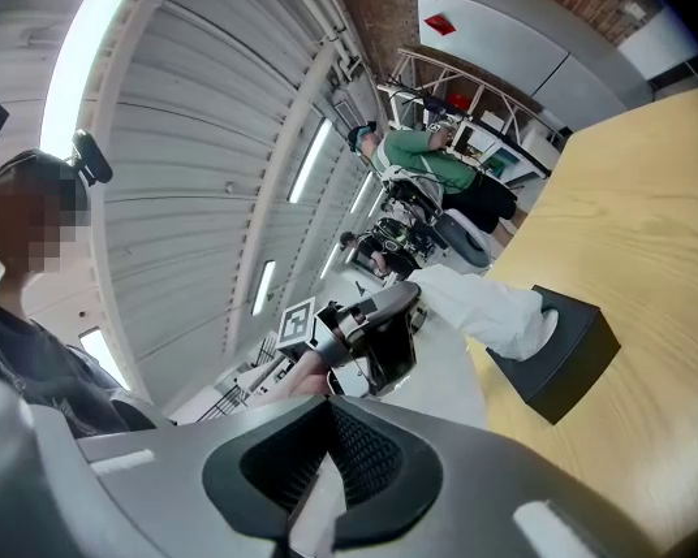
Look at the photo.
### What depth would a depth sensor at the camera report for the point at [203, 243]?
The estimated depth of the point at [203, 243] from the camera is 6 feet.

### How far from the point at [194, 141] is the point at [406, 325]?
Going straight from the point at [406, 325] to the point at [194, 141] covers 7 feet.

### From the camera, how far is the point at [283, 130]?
By my estimate, the point at [283, 130] is 7 feet from the camera.

